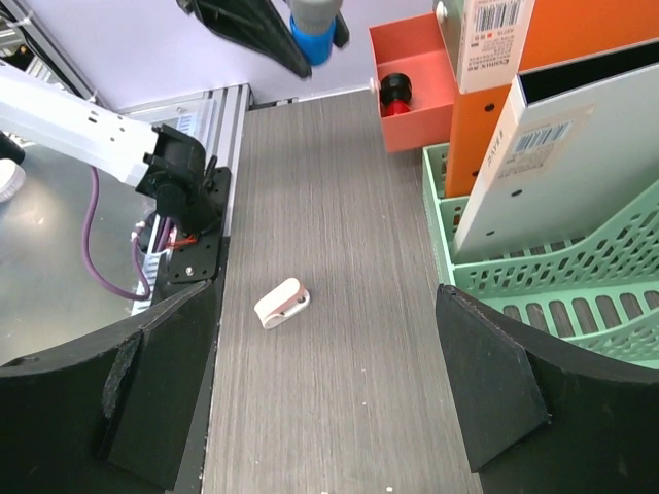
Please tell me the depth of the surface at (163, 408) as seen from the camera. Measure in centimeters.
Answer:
10 centimeters
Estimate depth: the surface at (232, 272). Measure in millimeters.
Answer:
537 millimeters
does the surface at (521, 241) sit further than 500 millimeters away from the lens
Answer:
No
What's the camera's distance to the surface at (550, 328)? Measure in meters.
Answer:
0.42 meters
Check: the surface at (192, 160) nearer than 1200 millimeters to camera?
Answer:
Yes
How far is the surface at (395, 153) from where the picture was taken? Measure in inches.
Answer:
23 inches
